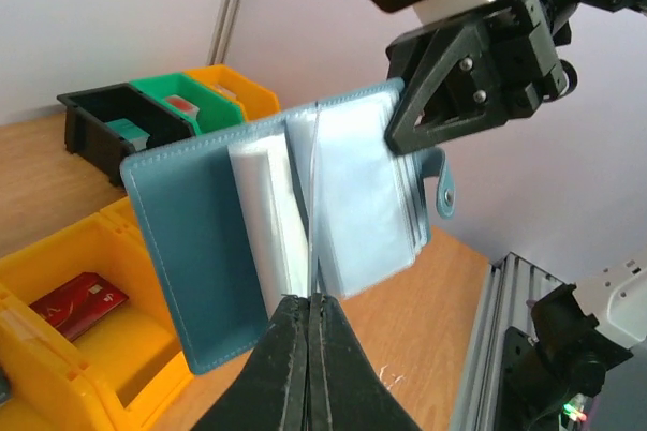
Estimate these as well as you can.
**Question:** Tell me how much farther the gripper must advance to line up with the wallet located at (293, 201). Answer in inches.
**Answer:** approximately 3.7 in

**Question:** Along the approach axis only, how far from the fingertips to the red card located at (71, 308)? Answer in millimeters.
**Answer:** approximately 227 mm

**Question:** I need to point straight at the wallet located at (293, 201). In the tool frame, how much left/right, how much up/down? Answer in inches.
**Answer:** left by 0.3 in / down by 0.9 in

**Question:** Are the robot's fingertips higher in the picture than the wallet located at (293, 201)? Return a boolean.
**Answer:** false

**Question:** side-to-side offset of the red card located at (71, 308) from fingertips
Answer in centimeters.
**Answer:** left by 22.9 cm

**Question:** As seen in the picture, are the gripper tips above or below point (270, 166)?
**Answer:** below

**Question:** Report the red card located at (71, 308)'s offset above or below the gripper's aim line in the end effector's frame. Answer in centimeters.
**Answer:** down by 22.2 cm

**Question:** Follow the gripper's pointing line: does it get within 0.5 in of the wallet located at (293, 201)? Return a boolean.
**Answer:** false

